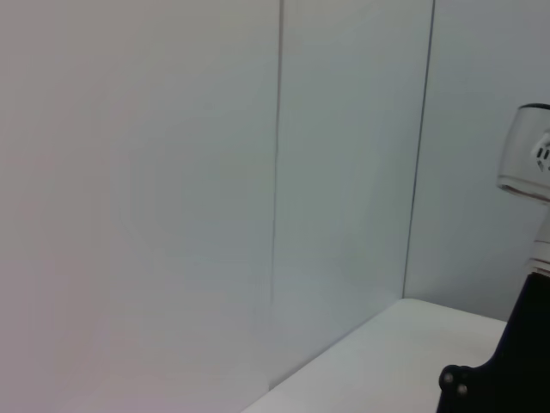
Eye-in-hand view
Q: Where along the depth axis is pixel (355, 256), counting from the camera? Reply in plain English.
A: Estimated at 74.9 centimeters.
Q: Where along the depth axis is pixel (225, 201), counting from the camera? Reply in plain English.
A: Estimated at 49.1 centimeters.
Q: Where along the depth axis is pixel (402, 44), counting from the camera? Reply in plain English.
A: Estimated at 77.4 centimeters.
Q: Where along the depth axis is pixel (100, 93), counting from the camera? Reply in plain English.
A: Estimated at 36.4 centimeters.
